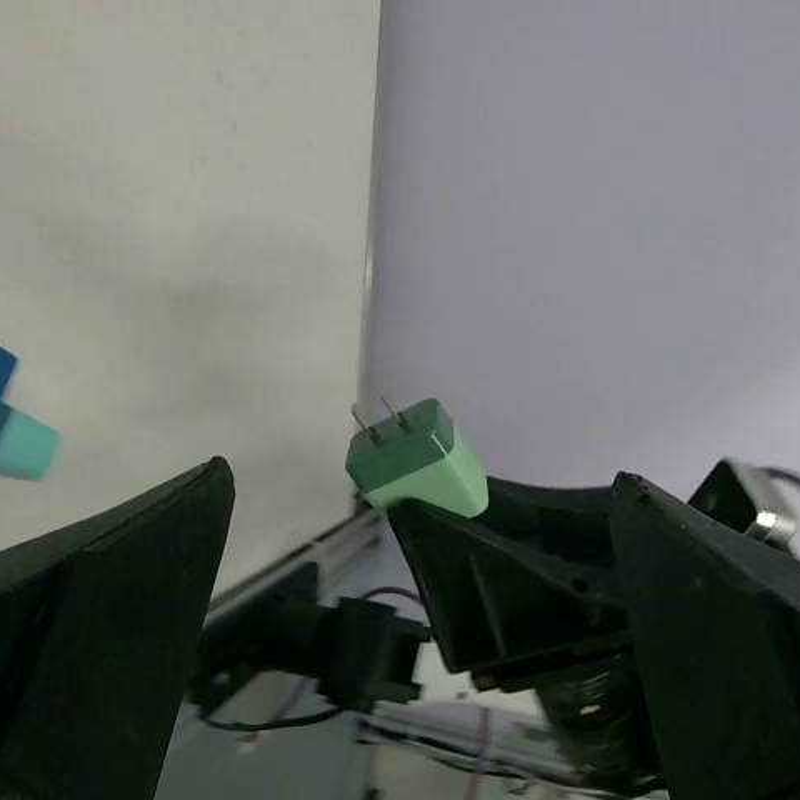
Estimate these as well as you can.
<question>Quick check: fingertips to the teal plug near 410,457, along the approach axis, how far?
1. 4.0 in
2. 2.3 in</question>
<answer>2. 2.3 in</answer>
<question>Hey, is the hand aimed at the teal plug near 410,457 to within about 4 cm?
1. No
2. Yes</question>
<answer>1. No</answer>
